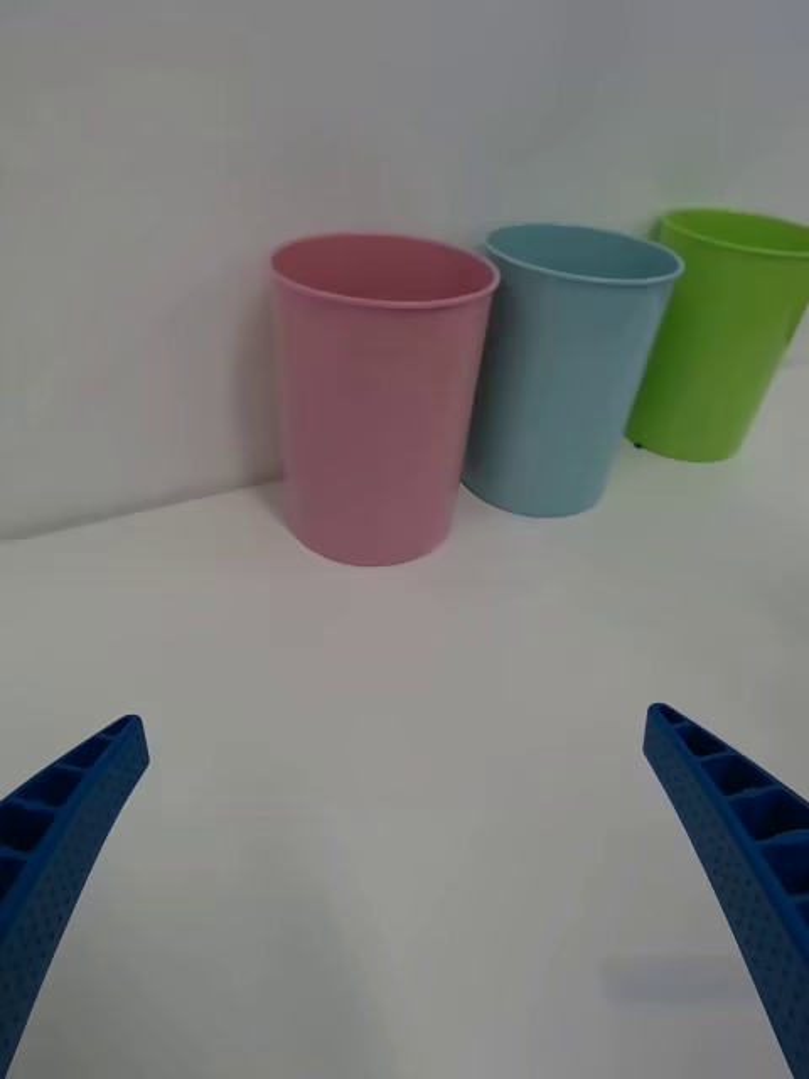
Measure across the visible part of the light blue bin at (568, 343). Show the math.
True size ~ 26.3 cm
Edge pixels: (558, 514), (588, 228)
Size in the image = sqrt((588 - 558)**2 + (514 - 228)**2) = 288 px
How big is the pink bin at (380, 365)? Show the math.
True size ~ 26.4 cm
Edge pixels: (385, 235), (385, 563)
Size in the image = 563 - 235 = 328 px
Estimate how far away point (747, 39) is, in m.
0.610
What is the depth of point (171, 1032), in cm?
29.5
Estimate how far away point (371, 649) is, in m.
0.482
